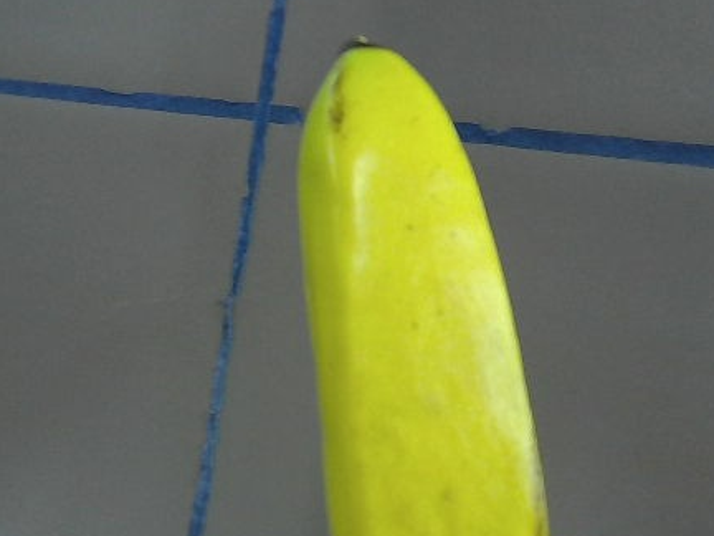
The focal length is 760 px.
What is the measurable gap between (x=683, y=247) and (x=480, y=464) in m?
0.273

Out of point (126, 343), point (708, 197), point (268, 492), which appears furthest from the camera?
point (126, 343)

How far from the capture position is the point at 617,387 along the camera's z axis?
0.360 meters

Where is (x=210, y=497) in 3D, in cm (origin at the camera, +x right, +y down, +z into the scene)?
(-8.4, 13.1, 43.4)

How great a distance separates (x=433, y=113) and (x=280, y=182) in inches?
11.49

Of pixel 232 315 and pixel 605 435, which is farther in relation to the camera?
pixel 232 315

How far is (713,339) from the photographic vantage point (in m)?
0.347

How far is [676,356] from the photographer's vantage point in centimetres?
35.2

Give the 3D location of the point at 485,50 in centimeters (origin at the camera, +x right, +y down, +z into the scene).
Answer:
(6.5, -11.0, 39.1)

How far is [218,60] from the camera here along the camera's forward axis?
44.5 cm

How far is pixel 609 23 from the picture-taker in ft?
1.215

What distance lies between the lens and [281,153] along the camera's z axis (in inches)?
16.87

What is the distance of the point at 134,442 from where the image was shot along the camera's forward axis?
0.453 m

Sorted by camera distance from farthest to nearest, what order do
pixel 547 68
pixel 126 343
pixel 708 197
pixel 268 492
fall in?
1. pixel 126 343
2. pixel 268 492
3. pixel 547 68
4. pixel 708 197

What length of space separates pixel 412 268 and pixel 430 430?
26 millimetres

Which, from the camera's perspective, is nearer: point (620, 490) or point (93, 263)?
point (620, 490)

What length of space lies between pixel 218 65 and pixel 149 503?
259mm

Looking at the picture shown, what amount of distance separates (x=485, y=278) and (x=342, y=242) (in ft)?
0.081

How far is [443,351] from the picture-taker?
0.399 ft

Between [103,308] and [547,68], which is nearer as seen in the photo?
[547,68]

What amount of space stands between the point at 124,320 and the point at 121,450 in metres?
0.078

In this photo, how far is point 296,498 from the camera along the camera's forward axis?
41.5cm

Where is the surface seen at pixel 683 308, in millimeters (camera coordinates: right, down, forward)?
(151, 19, 352)
